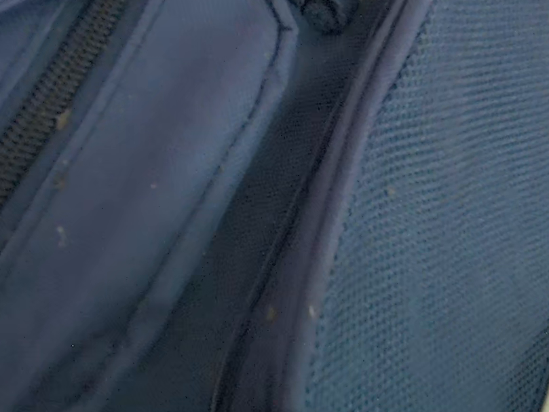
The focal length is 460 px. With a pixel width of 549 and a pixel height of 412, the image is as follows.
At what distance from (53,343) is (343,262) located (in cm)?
6.0

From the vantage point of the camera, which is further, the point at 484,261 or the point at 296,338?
the point at 484,261

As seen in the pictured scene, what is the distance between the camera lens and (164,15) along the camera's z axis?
10.3 cm

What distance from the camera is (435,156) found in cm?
11.8

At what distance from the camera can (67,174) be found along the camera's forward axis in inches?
3.66

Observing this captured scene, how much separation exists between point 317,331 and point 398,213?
35 mm

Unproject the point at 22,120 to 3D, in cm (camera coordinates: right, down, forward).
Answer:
(-5.1, -1.6, 9.3)

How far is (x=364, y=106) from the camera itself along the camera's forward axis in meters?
0.104

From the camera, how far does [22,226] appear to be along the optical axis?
0.294ft

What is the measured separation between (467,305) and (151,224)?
9.1cm

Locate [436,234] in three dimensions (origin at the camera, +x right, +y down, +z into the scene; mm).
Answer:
(43, 7, 121)

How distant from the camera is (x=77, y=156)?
9.4cm

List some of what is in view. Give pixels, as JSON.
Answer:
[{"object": "mesh pocket", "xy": [460, 198]}]

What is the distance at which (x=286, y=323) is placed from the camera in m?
0.093

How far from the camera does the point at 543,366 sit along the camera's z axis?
6.18 inches

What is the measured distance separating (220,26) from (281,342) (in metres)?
0.068

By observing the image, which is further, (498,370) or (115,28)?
(498,370)

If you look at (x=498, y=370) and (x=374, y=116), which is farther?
(x=498, y=370)
